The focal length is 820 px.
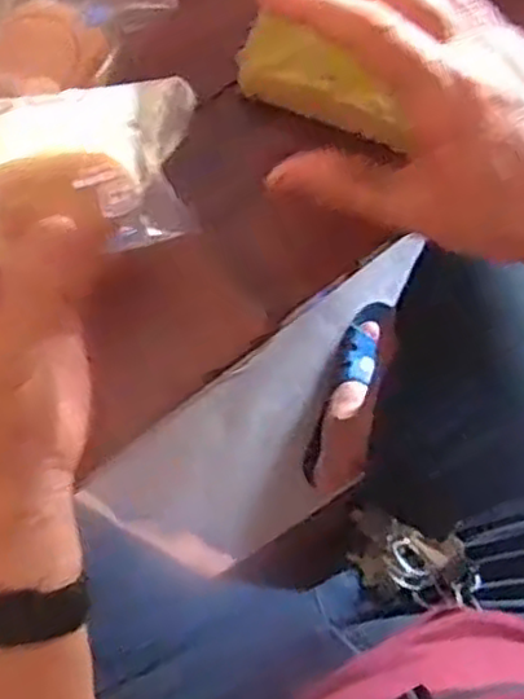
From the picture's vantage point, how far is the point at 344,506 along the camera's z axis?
667 mm

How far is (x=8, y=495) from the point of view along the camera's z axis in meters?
0.365

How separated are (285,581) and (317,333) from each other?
18.74 inches

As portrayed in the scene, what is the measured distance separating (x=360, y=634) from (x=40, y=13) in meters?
0.427

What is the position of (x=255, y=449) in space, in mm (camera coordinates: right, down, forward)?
(-10, 125, 1084)

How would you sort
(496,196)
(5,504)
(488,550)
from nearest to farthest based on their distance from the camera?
(496,196)
(5,504)
(488,550)

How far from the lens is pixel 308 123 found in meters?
0.458

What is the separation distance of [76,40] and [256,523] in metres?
0.750

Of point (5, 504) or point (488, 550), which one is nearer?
point (5, 504)

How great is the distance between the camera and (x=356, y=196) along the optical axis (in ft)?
1.117

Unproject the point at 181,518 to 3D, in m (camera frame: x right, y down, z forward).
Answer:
(-0.102, 0.207, 1.057)

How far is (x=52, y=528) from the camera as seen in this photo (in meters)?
0.390

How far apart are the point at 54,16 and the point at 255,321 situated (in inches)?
8.10

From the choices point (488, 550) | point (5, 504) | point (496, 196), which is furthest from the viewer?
point (488, 550)

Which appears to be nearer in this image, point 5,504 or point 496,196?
point 496,196

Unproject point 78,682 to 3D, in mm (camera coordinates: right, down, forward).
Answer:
(-89, 157, 411)

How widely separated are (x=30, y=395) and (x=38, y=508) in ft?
0.187

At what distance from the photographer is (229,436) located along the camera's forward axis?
1.086 metres

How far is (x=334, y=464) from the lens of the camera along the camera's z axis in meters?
0.977

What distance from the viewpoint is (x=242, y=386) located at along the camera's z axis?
1.092 m

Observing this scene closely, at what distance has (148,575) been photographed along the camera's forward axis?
2.120ft

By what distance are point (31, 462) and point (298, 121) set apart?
0.782 feet
